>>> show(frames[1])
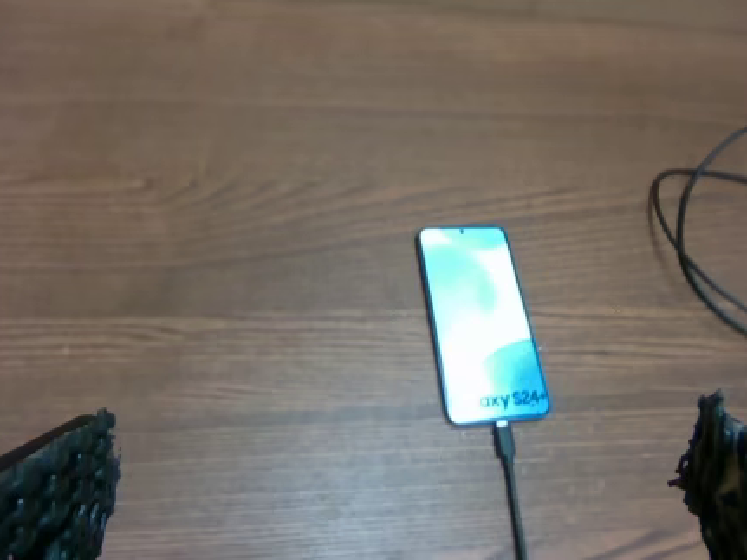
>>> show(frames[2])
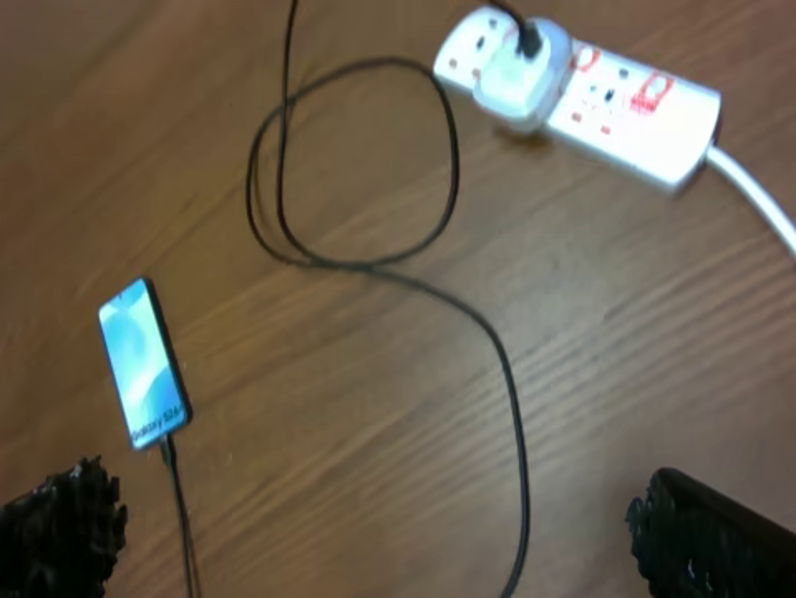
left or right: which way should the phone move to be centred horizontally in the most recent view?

right

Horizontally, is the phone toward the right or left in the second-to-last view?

right

